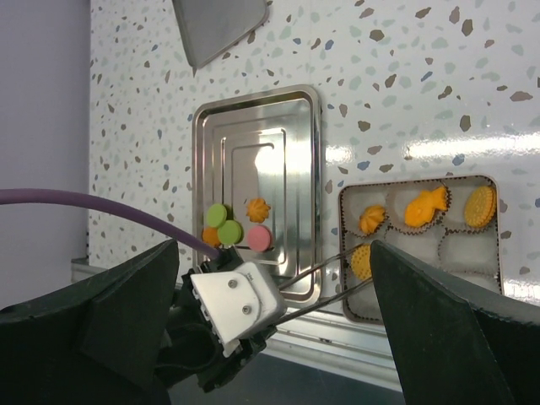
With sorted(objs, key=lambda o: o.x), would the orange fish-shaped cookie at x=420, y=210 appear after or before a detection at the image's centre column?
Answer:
after
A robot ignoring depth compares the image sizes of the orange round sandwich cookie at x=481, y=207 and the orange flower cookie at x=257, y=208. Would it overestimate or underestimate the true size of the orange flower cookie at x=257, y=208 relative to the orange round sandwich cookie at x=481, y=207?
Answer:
underestimate
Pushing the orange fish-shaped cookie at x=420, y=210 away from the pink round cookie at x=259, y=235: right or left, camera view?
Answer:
right
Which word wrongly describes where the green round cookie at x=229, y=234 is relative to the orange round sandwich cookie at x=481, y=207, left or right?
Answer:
right
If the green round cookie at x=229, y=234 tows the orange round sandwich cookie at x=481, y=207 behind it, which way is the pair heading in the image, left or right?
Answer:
left
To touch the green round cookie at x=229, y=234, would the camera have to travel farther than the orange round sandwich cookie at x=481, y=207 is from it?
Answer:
yes
